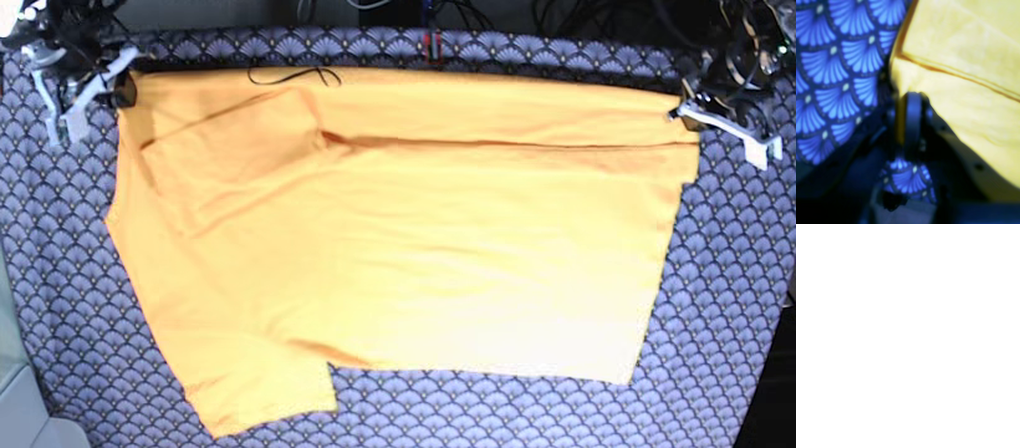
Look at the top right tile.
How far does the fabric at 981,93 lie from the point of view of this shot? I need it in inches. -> 5.6 inches.
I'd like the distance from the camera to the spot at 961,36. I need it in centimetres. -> 13.2 centimetres.
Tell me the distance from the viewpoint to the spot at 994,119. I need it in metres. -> 0.147 metres.
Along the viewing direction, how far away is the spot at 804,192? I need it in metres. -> 0.050 metres.
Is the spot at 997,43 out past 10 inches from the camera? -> No.
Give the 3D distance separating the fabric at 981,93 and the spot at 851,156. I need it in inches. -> 4.7 inches.
